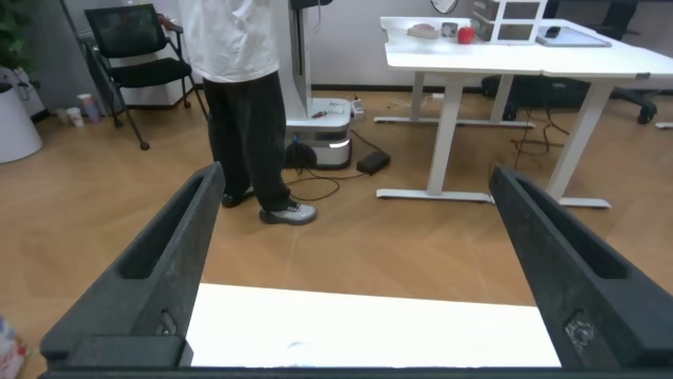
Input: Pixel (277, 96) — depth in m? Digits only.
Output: 1.30
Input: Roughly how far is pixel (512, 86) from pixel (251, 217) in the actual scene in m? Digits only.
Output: 2.28
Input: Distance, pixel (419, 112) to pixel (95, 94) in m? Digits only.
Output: 2.51
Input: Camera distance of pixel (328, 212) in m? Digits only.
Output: 1.71
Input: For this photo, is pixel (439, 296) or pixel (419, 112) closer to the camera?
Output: pixel (439, 296)
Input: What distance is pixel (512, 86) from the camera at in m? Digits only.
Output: 2.66
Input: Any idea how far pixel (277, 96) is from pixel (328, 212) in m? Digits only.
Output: 0.66
